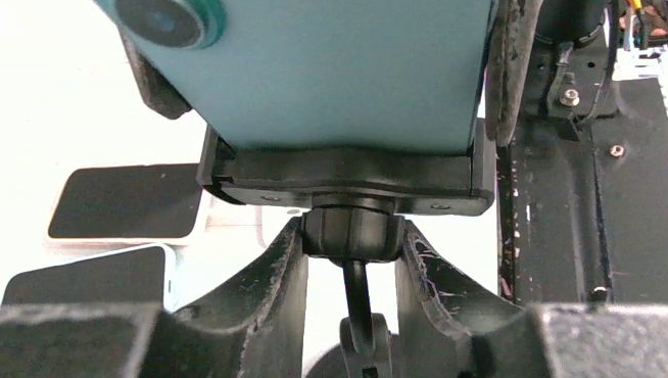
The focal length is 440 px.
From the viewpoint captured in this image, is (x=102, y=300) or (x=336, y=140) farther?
(x=102, y=300)

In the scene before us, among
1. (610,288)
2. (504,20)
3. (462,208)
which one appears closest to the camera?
(504,20)

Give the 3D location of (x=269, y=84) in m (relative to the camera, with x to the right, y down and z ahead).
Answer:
(-0.014, -0.023, 0.098)

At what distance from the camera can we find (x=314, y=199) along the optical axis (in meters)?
0.127

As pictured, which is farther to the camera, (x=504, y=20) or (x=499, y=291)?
(x=499, y=291)

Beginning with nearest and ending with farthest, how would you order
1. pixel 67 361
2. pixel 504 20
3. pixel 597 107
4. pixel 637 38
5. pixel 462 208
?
pixel 67 361 → pixel 504 20 → pixel 462 208 → pixel 597 107 → pixel 637 38

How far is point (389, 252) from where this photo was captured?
0.353 feet

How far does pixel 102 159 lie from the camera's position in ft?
1.453

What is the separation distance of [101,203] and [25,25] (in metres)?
0.341

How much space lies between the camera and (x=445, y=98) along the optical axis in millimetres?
98

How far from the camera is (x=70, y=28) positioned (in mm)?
554

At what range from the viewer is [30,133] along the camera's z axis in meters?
0.485

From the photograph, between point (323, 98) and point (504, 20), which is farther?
point (323, 98)

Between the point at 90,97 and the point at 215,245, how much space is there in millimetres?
250

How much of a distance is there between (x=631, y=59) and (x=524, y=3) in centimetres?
36.1

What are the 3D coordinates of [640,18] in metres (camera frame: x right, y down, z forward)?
(0.272, -0.150, 0.363)

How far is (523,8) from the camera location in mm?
72

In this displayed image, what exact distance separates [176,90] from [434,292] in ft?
0.240

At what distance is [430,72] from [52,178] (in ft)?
1.524

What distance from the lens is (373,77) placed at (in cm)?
9.3

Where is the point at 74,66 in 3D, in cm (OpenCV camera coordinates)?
(-29.8, -14.1, 51.9)

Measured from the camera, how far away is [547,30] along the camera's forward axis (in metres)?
0.344

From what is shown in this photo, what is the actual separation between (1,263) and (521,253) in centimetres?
44.8
